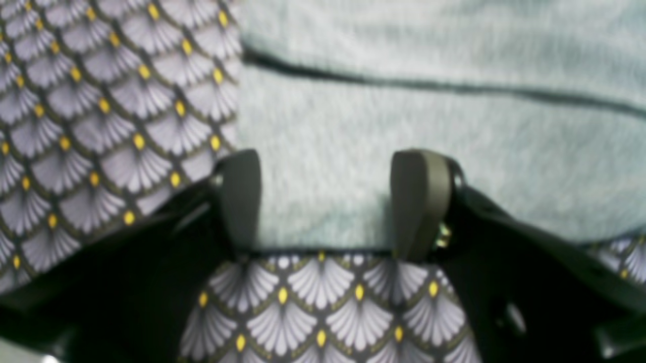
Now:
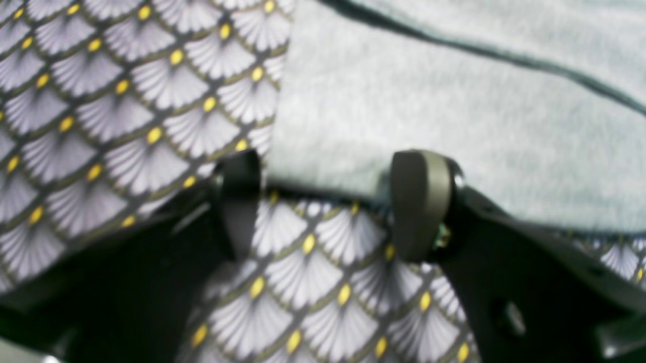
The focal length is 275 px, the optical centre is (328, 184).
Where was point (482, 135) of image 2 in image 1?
hidden
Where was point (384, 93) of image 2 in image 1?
[333, 144]
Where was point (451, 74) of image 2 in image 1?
[396, 114]
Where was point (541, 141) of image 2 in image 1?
[492, 165]
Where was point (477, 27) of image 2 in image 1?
[416, 63]
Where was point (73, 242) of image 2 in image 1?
hidden
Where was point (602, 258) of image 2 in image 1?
hidden
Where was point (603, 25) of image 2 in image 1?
[546, 35]
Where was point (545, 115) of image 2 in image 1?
[493, 138]
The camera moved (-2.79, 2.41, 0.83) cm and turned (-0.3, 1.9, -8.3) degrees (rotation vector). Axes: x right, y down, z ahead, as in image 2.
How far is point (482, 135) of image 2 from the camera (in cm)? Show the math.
In image 1: hidden, so can't triangulate
Depth by eye ~ 14.1 cm
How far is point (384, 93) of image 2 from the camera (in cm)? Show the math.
In image 1: (333, 144)
Lens distortion: small
With the camera's turn undone = (333, 144) rotated by (0.3, -1.9, 8.3) degrees = (330, 143)
Parallax in x = 330 - 384 = -54 px
Pixels from centre = 330 - 328 = 2 px
Depth = (focal length * move right - pixels from centre * move ahead) / parallax = (275 * (-2.79) - 2 * 0.83) / (-54) = (-767.25 - 1.66) / (-54) = -768.91 / (-54) = 14.2 cm
